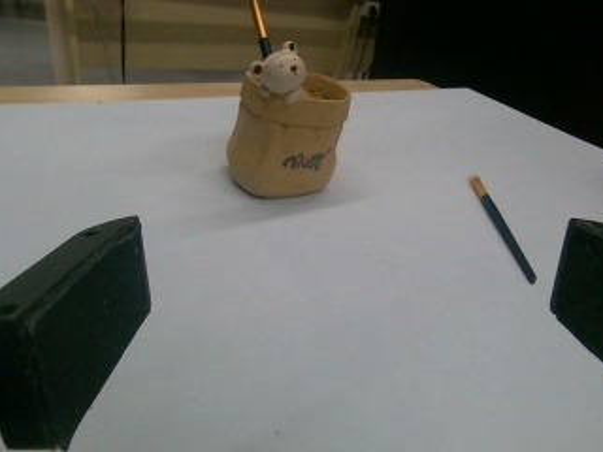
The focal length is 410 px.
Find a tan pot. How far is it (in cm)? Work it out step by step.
Pixel: (283, 140)
Opposite edges: (237, 122), (335, 146)
Size in pixels = √((335 − 237)² + (146 − 122)²) = 101 px
Real size ≈ 7.2 cm
Distance = focal length × real size ÷ size in pixels = 410 × 7.2 ÷ 101 = 29.2 cm
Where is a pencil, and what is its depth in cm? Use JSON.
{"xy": [488, 204], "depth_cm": 35.4}
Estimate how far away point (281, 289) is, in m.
0.230
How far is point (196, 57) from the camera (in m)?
1.593
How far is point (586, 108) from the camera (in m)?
1.083
